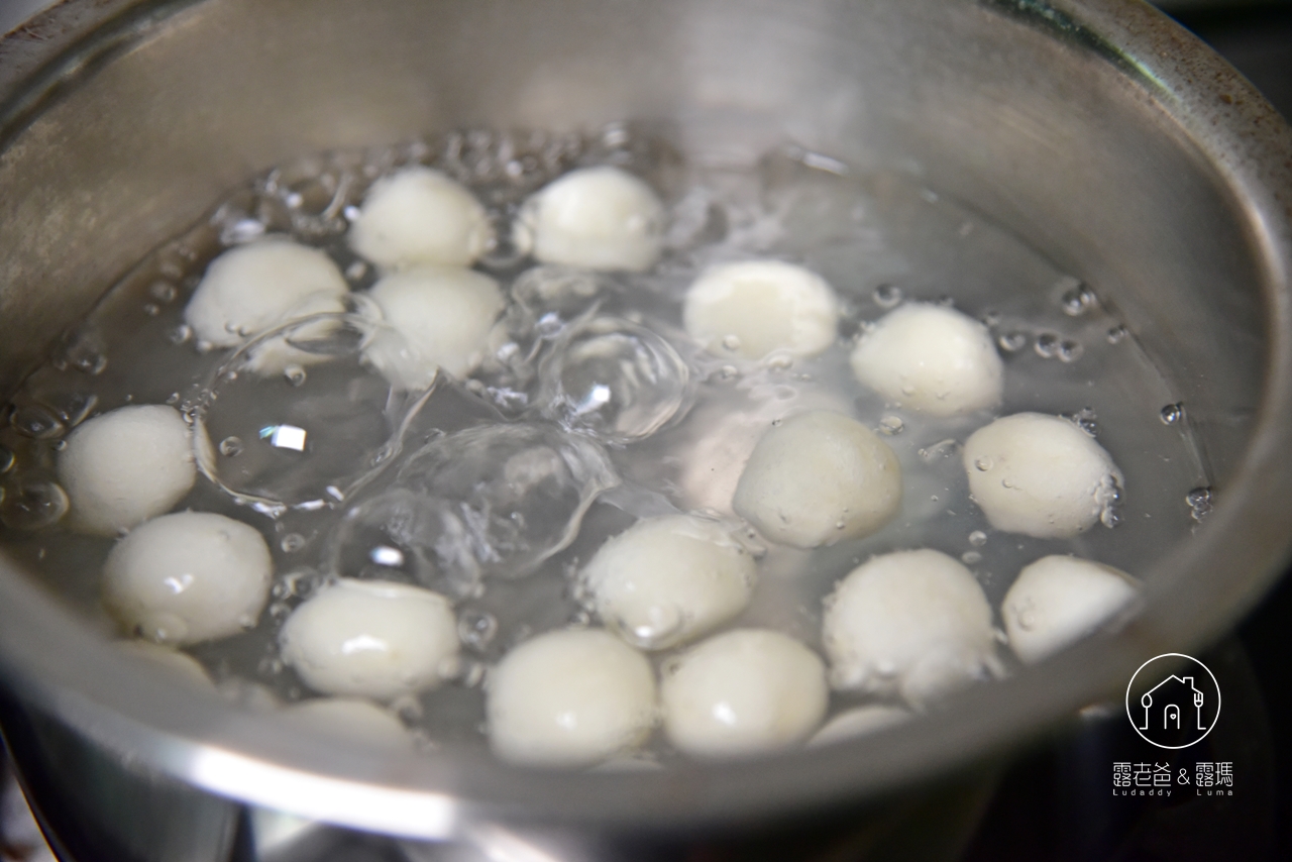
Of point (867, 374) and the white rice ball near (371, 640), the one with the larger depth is point (867, 374).
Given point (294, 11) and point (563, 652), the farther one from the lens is point (294, 11).
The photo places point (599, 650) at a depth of 21 cm.
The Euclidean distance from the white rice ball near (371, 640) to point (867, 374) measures 10 cm.
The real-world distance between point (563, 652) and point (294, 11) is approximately 13 cm.
